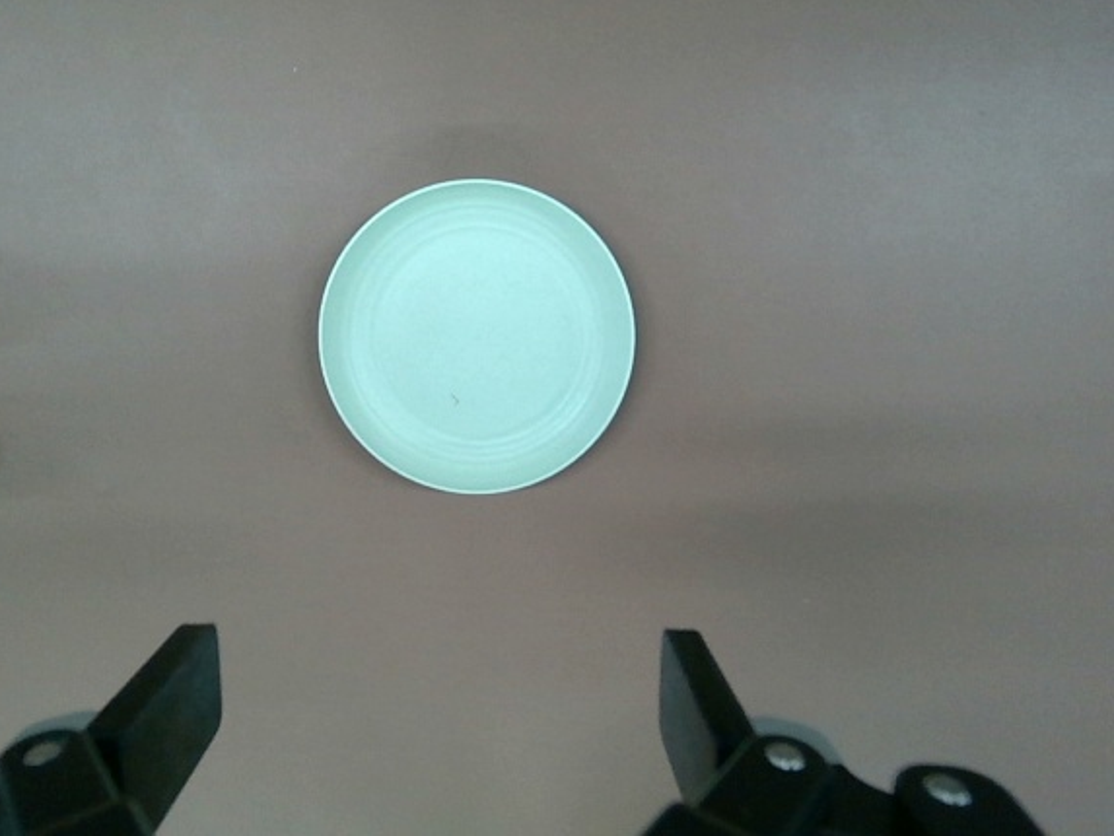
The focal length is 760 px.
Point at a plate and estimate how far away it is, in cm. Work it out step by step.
Pixel: (477, 315)
Endpoints: (319, 336), (634, 336)
Apparent size = 634 - 319 = 315 px
True size ≈ 22.5 cm
Distance from the camera = focal length · true size / apparent size = 760 · 22.5 / 315 = 54.3 cm
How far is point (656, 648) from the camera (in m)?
0.579
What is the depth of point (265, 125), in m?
0.541
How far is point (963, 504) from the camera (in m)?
0.562
